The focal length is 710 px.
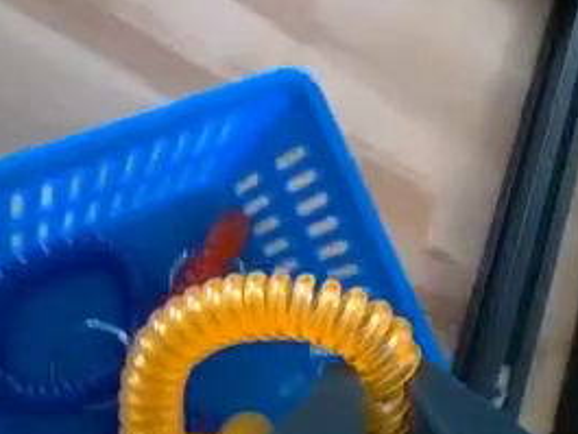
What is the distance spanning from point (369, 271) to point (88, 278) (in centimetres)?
8.2

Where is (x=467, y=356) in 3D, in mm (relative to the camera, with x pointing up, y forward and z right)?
(-51, 251, 65)

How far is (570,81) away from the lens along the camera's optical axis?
0.294m

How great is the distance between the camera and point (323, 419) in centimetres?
8.1

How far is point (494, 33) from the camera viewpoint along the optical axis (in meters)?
0.303

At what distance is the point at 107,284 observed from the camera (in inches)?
8.20

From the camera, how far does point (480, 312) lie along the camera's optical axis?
10.17 inches

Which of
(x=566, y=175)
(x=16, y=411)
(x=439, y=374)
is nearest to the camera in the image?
(x=439, y=374)

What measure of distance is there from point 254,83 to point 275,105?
13mm

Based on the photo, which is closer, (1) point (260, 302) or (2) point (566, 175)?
(1) point (260, 302)

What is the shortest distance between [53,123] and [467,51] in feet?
0.559

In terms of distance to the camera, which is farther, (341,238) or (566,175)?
(566,175)

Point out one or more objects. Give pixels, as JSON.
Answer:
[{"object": "yellow coiled ring", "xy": [247, 380]}]

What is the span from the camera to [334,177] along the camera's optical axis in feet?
0.614

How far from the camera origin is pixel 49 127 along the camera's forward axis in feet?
0.697

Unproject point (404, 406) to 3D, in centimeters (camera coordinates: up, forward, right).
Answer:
(-2.5, 9.2, 1.5)

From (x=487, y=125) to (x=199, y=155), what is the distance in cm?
14.4

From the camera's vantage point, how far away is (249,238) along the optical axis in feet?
0.736
